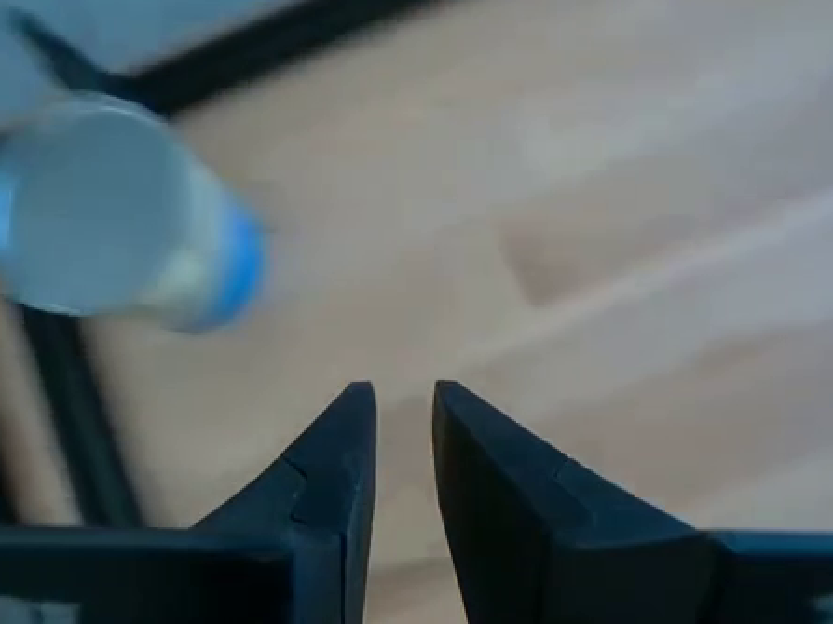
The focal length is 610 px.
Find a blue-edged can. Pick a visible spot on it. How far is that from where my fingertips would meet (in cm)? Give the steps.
Where the fingertips would meet: pixel (398, 407), depth ~ 11.0 cm
Blue-edged can: pixel (95, 203), depth ~ 18.3 cm
Ahead = object depth - fingertip depth = 18.3 - 11.0 = 7.3 cm
Right of the fingertips ~ -8.5 cm
Down from the fingertips ~ -4.9 cm
Straight-line distance = sqrt(ahead**2 + right**2 + down**2) = sqrt(7.3**2 + (-8.5)**2 + (-4.9)**2) = 12.2 cm
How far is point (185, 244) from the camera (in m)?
0.182
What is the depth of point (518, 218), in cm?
26.3
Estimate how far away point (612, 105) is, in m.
0.265
